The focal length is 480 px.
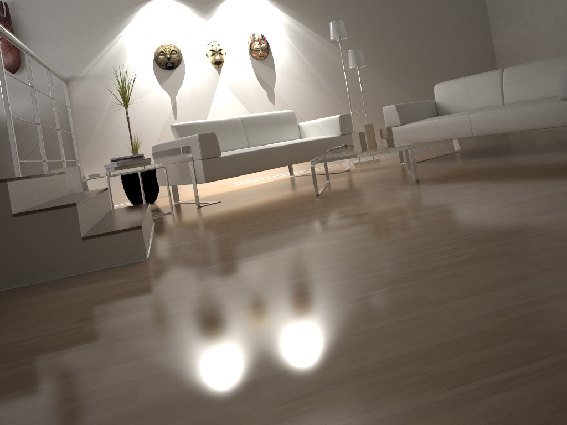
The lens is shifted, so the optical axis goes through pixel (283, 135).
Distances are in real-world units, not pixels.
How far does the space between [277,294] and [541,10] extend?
5762 millimetres

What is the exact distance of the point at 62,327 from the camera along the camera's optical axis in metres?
1.36

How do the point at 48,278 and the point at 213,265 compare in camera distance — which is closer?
the point at 213,265

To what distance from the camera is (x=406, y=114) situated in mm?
4596

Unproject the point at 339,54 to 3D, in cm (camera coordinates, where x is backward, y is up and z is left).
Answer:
(-615, 102, -71)

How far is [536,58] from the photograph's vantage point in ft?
19.7

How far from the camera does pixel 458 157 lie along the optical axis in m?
4.39

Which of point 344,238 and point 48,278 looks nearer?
point 344,238

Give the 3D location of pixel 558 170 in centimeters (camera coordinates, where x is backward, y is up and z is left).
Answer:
(-272, -20, -154)

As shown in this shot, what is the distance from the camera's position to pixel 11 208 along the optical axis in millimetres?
2020

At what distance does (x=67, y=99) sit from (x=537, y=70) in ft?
15.4

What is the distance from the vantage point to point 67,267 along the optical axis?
6.75 feet

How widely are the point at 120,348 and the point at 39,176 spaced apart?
168 centimetres

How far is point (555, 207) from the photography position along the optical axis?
1835mm

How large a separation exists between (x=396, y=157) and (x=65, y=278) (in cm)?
425

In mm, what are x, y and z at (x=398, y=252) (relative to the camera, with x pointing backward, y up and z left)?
(-1572, -380, -373)

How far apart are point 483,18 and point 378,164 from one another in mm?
2979

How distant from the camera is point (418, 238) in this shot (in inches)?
67.0

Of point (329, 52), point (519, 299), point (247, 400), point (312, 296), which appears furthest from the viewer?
point (329, 52)

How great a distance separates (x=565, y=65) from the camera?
3.98 meters

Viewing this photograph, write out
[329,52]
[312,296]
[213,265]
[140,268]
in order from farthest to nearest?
[329,52], [140,268], [213,265], [312,296]

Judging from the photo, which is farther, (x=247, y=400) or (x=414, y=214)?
(x=414, y=214)

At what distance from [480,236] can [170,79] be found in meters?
4.59
